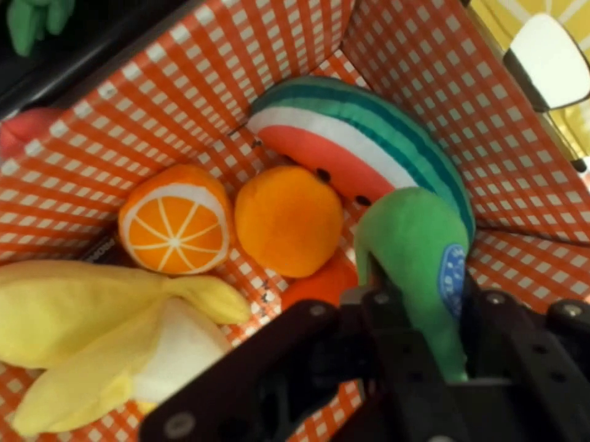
(1) Please determine how far apart the watermelon at <355, 134> and the orange ball at <288, 221> are. Tell me briefly.
Solution: Roughly 5.1 cm.
(2) Guess how far the banana plush at <66, 313> is from the lens. Tell me briefly.
Solution: Maybe 19.1 cm.
(3) nearer the camera? the orange slice at <174, 231> or the toy at <413, 231>
Tell me briefly.
Solution: Going with the toy.
(4) Say which is nearer to the lens: the watermelon at <355, 134> or the spot at pixel <77, 93>. Tell me briefly.
Solution: I'd say the watermelon at <355, 134>.
(5) How much is the distance from the toy at <413, 231> to the orange slice at <174, 231>? Tell me briefly.
Solution: Looks like 11.5 cm.
(6) Quick sanity check: the orange ball at <288, 221> more than 30 cm out from the camera?
Solution: no
(7) Tell me the distance between the camera and the spot at pixel <182, 407>. Tell me briefly.
Solution: Roughly 8.9 cm from the viewpoint.
